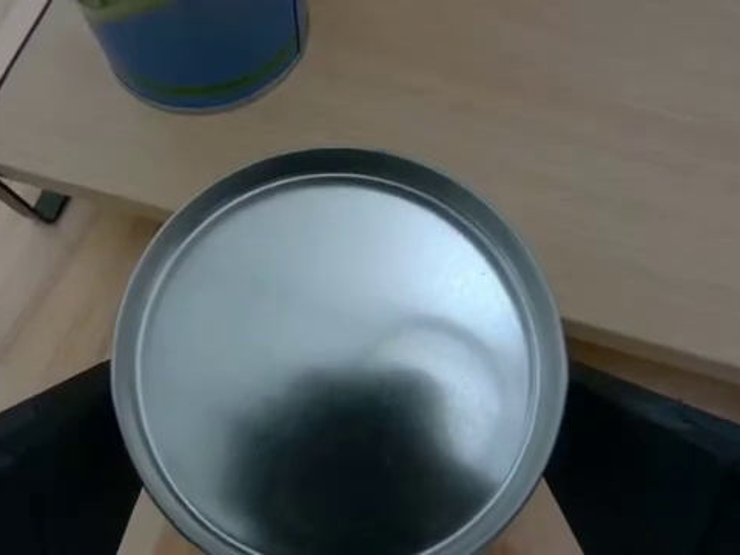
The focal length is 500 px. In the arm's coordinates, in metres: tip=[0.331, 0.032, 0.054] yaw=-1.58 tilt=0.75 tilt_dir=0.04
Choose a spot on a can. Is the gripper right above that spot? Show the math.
Can: pixel (199, 53)
Where the gripper would land: (350, 369)
Offset right in the image ≈ -0.039 m
Offset up in the image ≈ 0.087 m
Image right, in the arm's axes = (cos(yaw), sin(yaw)) = (cos(-1.58), sin(-1.58)) = (-0.009, -1.000)
Image up, in the arm's axes = (-sin(yaw), cos(yaw)) = (1.000, -0.009)
Move = offset right × image right + offset up × image up = -0.039 × (-0.009, -1.000) + 0.087 × (1.000, -0.009) = (0.087, 0.038) m
Target = tip + move = (0.331, 0.032) + (0.087, 0.038) = (0.418, 0.070) m
Length of the move = √(0.087² + 0.038²) = 0.095 m
Lined up (within 0.02 m)? 0.095 ≥ 0.02, so no
